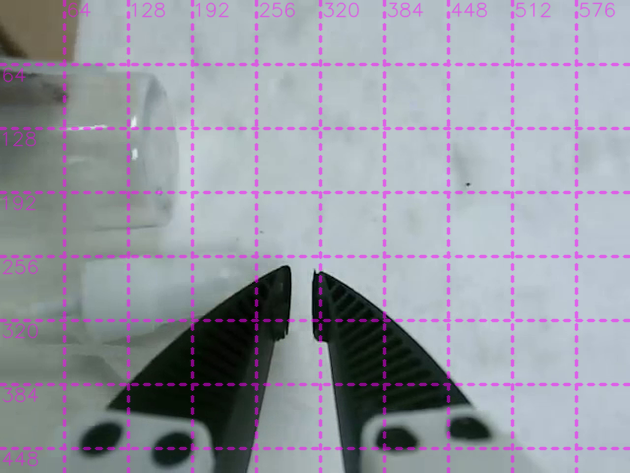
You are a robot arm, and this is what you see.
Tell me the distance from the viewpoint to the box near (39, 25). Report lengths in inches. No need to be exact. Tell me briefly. 6 inches from the camera.
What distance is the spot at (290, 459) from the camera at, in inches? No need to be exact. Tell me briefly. That's 6 inches.
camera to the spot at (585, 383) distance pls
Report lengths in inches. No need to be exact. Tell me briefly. About 7 inches.
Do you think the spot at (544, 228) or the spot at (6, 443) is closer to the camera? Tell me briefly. It's the spot at (6, 443).
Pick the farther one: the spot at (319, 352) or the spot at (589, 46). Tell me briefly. I'd go with the spot at (589, 46).
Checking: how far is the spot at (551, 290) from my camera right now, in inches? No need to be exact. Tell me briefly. Close to 7 inches.
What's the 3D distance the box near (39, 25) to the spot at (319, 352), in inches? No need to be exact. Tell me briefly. The distance is about 6 inches.
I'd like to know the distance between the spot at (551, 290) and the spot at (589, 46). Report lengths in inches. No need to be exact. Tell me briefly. About 5 inches.
